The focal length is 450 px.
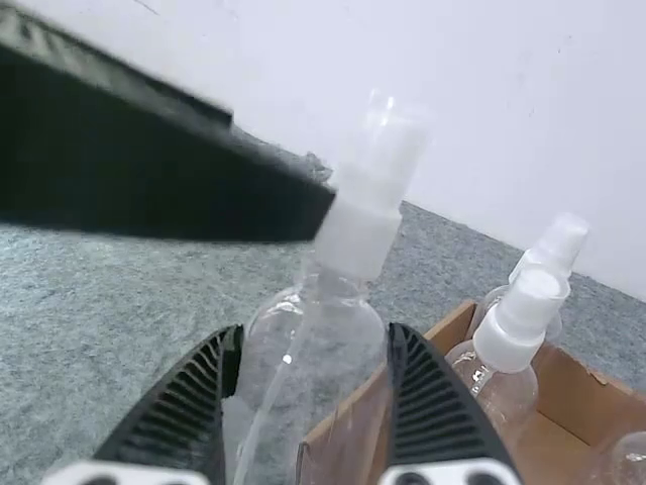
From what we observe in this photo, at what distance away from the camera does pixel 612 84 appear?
39.7 centimetres

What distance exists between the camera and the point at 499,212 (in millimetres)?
503

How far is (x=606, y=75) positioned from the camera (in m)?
0.397

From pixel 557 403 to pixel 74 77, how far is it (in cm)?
31.4

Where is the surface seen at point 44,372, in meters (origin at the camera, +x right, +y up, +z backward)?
(-0.184, -0.082, -0.291)

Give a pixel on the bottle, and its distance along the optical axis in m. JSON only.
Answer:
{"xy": [308, 334], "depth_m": 0.107}

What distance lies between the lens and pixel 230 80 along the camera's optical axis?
2.269 ft

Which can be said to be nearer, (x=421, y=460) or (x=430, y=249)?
(x=421, y=460)

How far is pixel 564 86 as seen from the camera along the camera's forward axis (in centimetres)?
42.0

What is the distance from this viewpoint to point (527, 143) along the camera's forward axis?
459 millimetres

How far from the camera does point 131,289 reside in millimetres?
367

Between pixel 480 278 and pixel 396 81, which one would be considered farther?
pixel 396 81

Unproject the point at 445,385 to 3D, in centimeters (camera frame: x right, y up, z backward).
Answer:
(2.4, -3.0, -9.7)

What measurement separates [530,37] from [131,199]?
1.413 feet

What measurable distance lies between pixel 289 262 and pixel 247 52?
37.4cm

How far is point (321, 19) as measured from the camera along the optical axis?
557 millimetres

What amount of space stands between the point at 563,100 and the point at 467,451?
429 mm

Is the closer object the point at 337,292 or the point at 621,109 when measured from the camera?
the point at 337,292
